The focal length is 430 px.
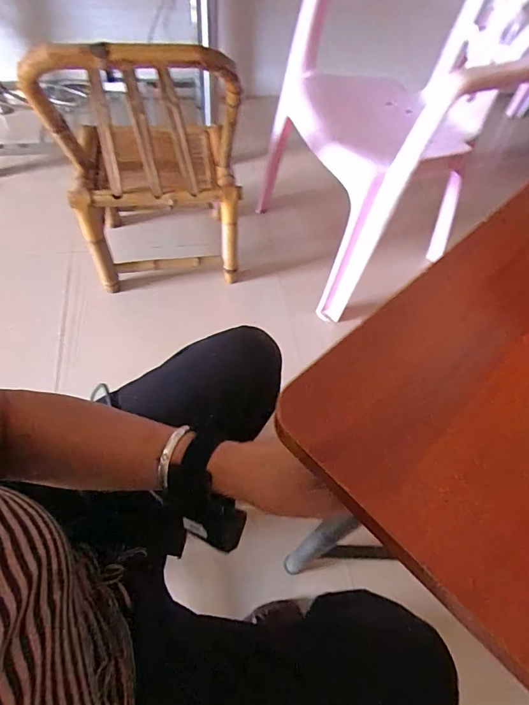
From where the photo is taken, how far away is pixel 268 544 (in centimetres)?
86.6

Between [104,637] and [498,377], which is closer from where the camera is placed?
[498,377]

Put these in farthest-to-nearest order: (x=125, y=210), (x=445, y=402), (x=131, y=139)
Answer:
(x=125, y=210)
(x=131, y=139)
(x=445, y=402)

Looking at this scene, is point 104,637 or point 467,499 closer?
point 467,499

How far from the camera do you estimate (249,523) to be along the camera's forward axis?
87.6 centimetres

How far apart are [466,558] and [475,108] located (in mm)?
1125

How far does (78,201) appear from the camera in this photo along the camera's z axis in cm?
93.7

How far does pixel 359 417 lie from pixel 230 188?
913 mm

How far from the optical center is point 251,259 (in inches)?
50.69

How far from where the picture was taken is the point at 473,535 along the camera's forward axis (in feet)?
0.667

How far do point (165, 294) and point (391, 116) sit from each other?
0.787 meters

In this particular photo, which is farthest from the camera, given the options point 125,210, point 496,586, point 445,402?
point 125,210

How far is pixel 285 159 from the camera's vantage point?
141.1 cm

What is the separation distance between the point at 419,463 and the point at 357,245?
2.942ft

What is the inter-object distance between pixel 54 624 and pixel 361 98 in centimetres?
125.1

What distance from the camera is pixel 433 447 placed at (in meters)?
0.220

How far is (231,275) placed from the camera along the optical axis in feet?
4.019

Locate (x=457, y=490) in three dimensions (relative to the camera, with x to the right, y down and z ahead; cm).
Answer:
(9.6, 6.8, 21.2)

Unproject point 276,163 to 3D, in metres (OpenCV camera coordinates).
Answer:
(0.036, -0.574, 1.302)

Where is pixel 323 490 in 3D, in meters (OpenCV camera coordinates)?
(0.042, 0.098, 0.306)

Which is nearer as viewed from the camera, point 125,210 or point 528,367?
point 528,367

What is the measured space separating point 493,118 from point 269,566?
2061mm

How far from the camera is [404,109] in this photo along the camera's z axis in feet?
3.757
